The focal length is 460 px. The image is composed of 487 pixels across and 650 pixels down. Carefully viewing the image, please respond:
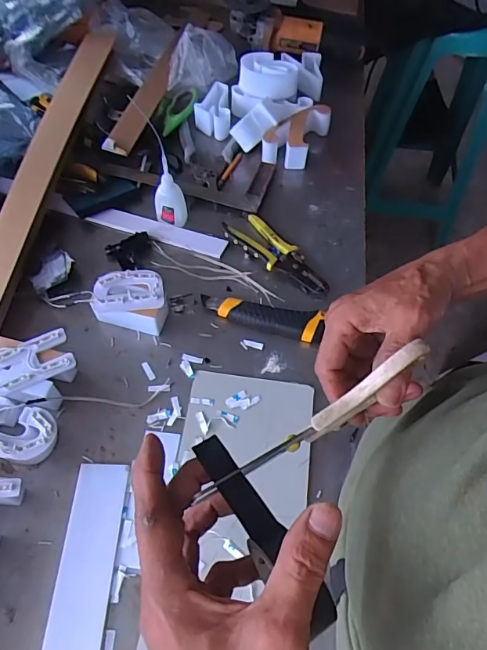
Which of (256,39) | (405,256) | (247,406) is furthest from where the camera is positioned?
(405,256)

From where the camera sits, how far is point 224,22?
3.098 feet

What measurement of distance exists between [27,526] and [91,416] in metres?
0.122

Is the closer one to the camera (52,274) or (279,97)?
(52,274)

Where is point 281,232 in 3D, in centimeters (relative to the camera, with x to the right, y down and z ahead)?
(5.4, -13.1, 64.9)

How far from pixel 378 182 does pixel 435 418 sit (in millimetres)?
1492

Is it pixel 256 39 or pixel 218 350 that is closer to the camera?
pixel 218 350

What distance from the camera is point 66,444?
1.624 ft

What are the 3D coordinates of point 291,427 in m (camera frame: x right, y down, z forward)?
(0.054, 0.114, 0.510)

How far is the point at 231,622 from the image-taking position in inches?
8.30

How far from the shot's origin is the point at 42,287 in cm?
58.5

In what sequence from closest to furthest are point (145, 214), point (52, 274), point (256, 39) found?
point (52, 274) → point (145, 214) → point (256, 39)

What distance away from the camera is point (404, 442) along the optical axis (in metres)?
0.317

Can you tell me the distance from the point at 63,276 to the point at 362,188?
1.521 feet

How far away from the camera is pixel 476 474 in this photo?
25.1 cm

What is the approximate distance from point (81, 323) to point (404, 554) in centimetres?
45.9

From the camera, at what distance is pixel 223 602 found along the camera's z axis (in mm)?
216

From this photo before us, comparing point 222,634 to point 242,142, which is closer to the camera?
point 222,634

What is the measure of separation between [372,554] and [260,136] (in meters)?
0.613

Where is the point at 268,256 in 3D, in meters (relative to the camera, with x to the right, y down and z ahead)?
(0.033, -0.092, 0.616)

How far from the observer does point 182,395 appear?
0.526 metres

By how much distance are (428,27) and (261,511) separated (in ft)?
3.852

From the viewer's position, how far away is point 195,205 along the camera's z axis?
675 millimetres
